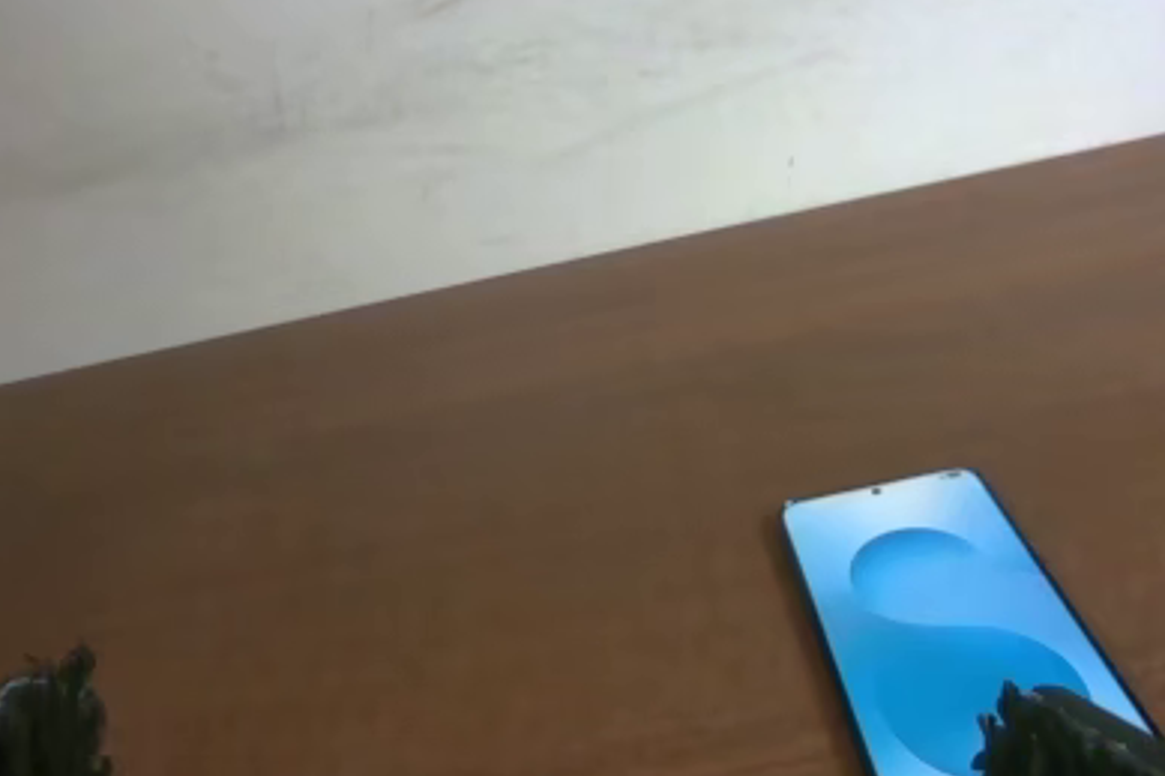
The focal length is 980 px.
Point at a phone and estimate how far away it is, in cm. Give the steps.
Position in the image: (950, 624)
Opposite edges: (854, 722), (1091, 638)
Apparent size = √((1091 - 854)² + (722 - 638)²) = 251 px
Real size ≈ 7.4 cm
Depth = focal length × real size / apparent size = 980 × 7.4 / 251 = 28.9 cm
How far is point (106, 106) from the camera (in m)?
0.567
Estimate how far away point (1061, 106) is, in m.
0.580
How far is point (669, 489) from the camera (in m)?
0.402
